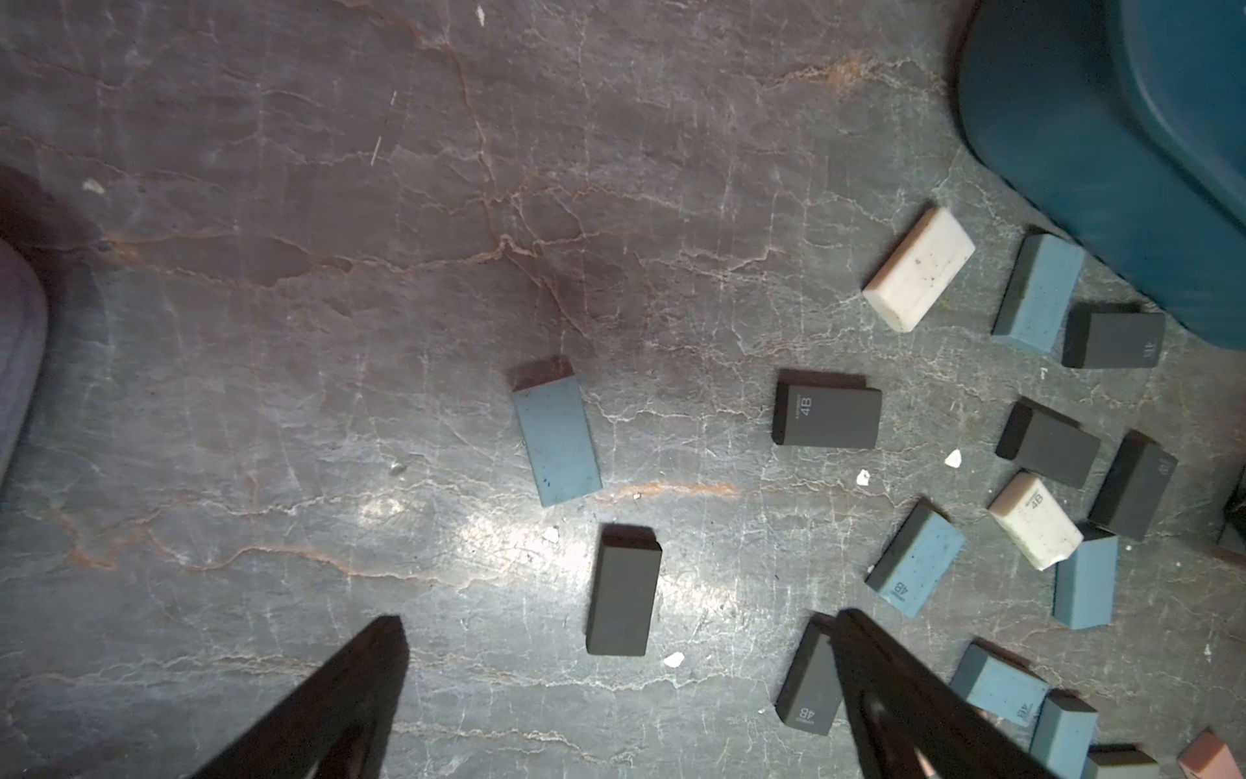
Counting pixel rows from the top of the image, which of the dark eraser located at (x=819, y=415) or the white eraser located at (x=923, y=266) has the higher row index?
The dark eraser
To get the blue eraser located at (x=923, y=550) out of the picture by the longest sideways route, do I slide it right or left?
Left
